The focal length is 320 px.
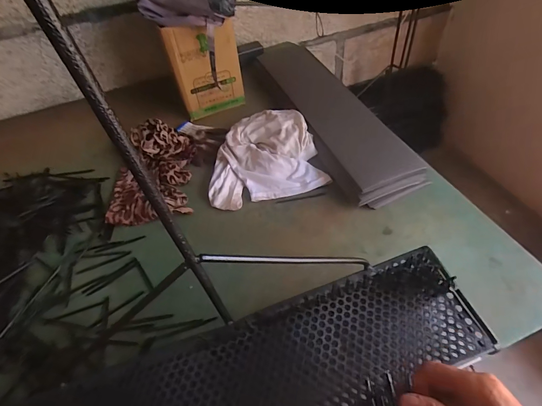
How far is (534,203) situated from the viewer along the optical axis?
1332mm

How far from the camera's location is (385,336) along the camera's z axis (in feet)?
1.314

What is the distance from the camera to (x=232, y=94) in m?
0.843

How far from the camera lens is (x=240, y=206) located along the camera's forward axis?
65.0 cm

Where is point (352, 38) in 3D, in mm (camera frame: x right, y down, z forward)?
(314, -638, 1229)

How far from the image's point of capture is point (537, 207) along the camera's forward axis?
1316 mm

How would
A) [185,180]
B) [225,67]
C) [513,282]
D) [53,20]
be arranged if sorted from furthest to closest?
[225,67]
[185,180]
[513,282]
[53,20]

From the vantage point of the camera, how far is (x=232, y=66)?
798 millimetres

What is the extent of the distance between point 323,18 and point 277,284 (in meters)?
1.026

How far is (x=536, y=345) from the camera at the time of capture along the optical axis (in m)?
0.990

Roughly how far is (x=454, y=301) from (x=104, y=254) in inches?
23.20

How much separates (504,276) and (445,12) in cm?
118.4

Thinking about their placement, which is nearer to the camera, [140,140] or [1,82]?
[140,140]

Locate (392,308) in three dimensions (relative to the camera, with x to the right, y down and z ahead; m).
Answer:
(0.161, 0.139, 0.421)

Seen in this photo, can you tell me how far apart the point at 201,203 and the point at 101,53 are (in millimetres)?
622

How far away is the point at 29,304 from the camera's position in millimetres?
549

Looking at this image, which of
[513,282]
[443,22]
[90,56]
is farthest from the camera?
[443,22]

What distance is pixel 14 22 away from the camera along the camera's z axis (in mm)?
780

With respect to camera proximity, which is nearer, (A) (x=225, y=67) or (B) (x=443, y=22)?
(A) (x=225, y=67)

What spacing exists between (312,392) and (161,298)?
0.948 feet

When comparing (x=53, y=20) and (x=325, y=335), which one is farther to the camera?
(x=325, y=335)

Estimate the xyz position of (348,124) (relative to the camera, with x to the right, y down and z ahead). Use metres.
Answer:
(0.192, -0.194, 0.789)

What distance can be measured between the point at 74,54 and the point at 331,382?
0.391 meters
